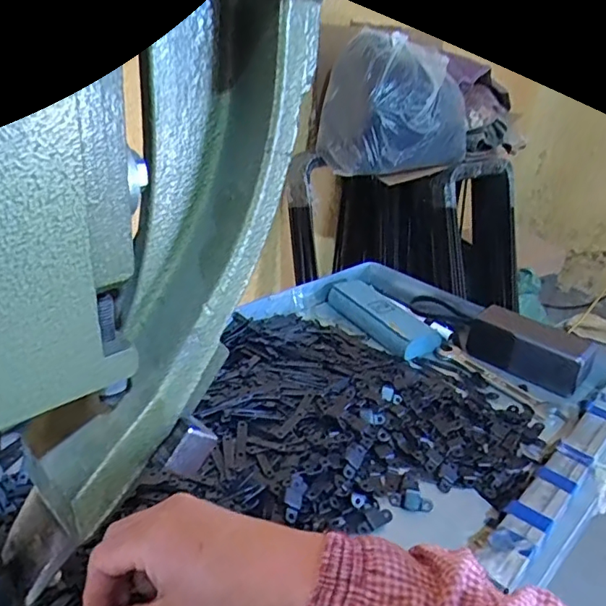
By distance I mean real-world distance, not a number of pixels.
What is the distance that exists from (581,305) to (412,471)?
2.320 m

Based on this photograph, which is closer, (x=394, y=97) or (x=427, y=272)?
(x=394, y=97)

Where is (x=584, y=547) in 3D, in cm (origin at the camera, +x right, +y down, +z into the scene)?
(79.0, 68.4, 155.9)

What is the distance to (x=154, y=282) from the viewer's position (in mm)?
226

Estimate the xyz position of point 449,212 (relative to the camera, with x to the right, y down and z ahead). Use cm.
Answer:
(39.2, -24.1, 148.9)

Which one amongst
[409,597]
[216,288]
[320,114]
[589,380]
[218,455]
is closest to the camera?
[216,288]

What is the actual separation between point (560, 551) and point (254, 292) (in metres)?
1.368

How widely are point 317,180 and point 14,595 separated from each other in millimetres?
1633

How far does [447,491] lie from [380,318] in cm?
25.3

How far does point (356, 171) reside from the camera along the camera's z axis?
139.3 cm

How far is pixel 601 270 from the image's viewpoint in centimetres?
251.9

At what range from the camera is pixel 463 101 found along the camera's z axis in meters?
1.382

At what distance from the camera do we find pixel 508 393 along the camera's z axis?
0.602 metres

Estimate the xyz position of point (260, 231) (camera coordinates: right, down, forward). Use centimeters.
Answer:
(-1.7, -2.8, 21.7)

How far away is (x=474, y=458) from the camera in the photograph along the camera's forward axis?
0.506 m

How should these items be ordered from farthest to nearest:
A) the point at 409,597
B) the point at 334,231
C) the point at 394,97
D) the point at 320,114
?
the point at 334,231 → the point at 320,114 → the point at 394,97 → the point at 409,597

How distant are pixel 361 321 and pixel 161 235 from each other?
50.2 centimetres

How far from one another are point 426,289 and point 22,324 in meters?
0.637

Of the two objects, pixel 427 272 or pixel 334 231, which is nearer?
pixel 427 272

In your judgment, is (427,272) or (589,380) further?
(427,272)

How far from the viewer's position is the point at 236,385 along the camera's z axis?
0.549 meters

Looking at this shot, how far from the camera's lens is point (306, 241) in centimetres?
157.2

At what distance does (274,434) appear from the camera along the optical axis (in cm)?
49.0
